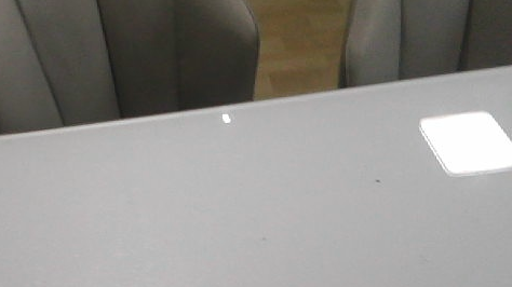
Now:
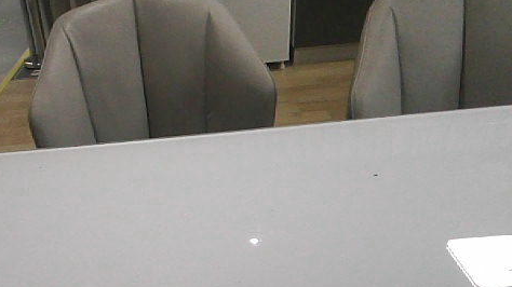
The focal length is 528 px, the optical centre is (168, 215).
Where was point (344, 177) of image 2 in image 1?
[341, 179]
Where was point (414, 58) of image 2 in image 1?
out of view
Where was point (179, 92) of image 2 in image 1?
[146, 36]
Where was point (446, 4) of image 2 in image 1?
out of view
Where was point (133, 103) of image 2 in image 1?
[93, 51]
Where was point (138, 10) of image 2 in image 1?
out of view
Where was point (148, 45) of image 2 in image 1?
out of view
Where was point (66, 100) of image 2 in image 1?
[14, 60]
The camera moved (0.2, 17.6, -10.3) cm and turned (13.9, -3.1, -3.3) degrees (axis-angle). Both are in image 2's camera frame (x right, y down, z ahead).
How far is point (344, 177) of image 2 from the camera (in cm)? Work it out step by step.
In image 1: (341, 179)
Lens distortion: small
With the camera's turn undone = (341, 179) rotated by (-13.9, 3.1, 3.3) degrees = (374, 320)
Parallax in y = 320 − 177 = 143 px
Pixels from centre = 320 − 215 = 105 px
Depth = (focal length × move down − pixels from centre × move ahead) / parallax = (528 × 17.6 − 105 × (-10.3)) / 143 = (9292.8 − (-1081.5)) / 143 = 10374.3 / 143 = 72.5 cm
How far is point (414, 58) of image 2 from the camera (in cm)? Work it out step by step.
In image 1: out of view, so can't triangulate
Depth ≈ 100.0 cm
